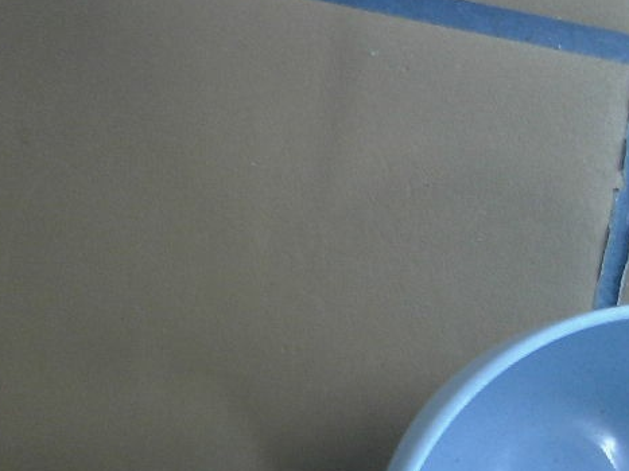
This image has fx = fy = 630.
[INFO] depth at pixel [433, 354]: 208 mm.
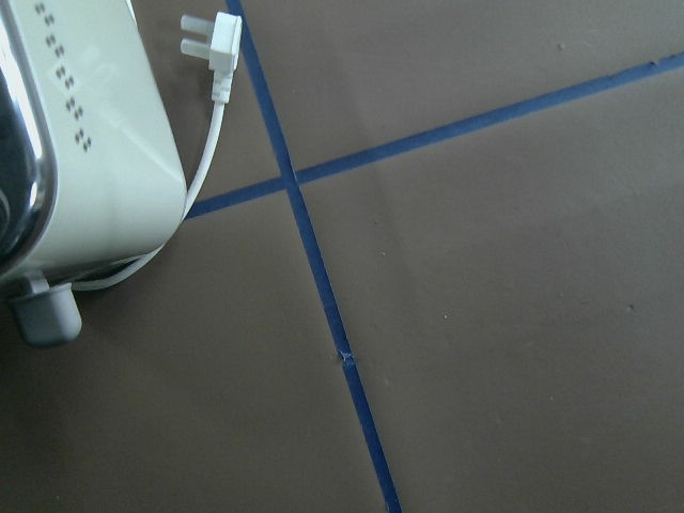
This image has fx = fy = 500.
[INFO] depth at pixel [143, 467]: 362 mm.
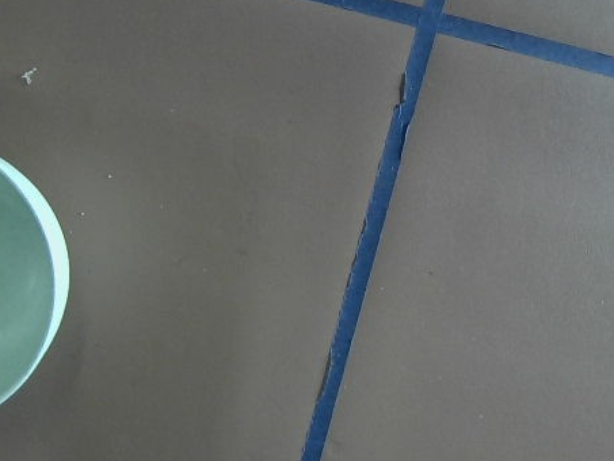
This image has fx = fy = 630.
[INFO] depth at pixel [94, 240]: 325 mm.
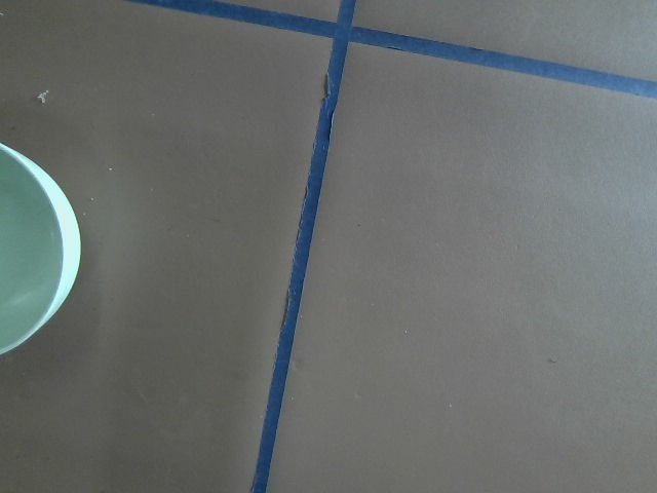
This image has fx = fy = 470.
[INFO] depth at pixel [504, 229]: 319 mm.
